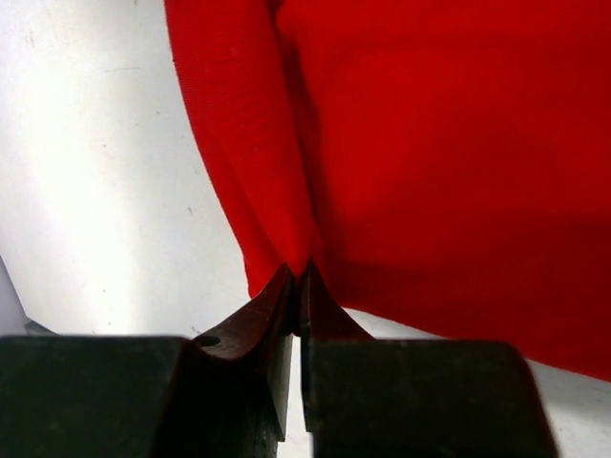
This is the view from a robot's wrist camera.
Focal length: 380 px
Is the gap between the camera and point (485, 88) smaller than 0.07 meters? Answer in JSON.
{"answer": false}
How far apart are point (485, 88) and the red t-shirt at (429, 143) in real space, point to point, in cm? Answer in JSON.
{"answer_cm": 2}
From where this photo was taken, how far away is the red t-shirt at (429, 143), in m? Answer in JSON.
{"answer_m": 0.11}
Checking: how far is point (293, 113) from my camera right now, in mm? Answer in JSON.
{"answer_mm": 133}
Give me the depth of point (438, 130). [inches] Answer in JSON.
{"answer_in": 4}
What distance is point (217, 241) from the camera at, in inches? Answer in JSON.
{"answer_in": 8}
